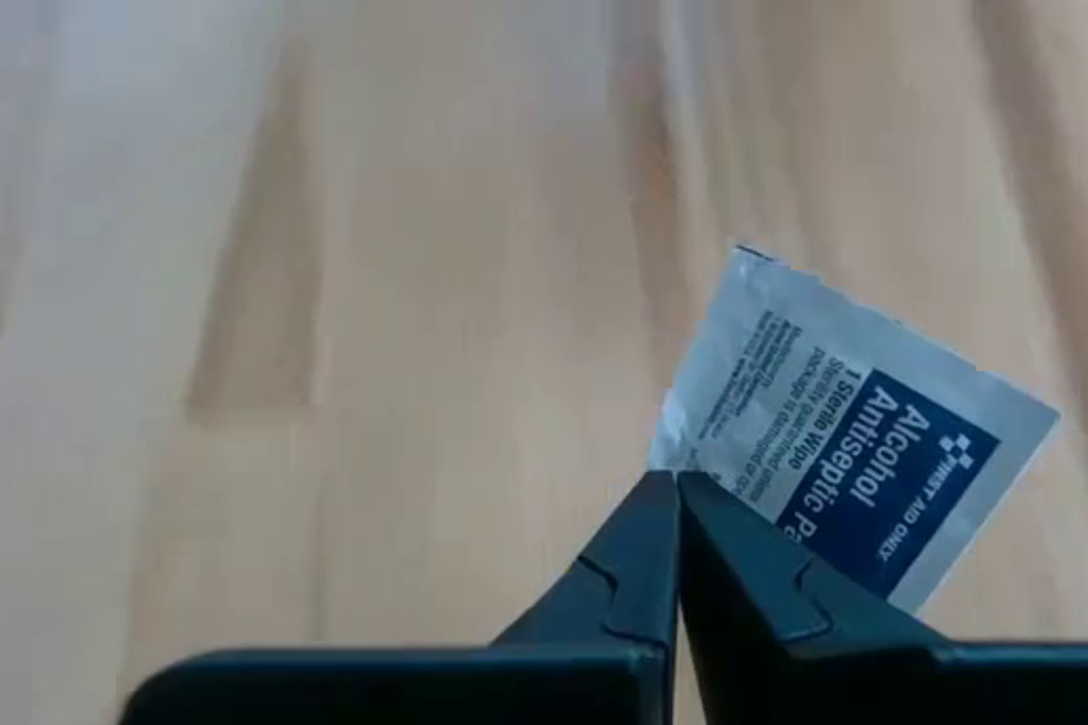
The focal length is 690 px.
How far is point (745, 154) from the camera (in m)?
0.178
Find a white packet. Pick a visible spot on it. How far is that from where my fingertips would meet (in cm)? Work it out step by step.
Where the fingertips would meet: pixel (685, 500), depth ~ 10.9 cm
White packet: pixel (869, 441), depth ~ 9.2 cm
Forward = object depth - fingertip depth = 9.2 - 10.9 = -1.7 cm
Right of the fingertips ~ 2.3 cm
Down from the fingertips ~ -1.1 cm
Straight-line distance = sqrt(forward**2 + right**2 + down**2) = sqrt((-1.7)**2 + 2.3**2 + (-1.1)**2) = 3.1 cm
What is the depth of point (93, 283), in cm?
17.2
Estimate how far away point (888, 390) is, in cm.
9.0
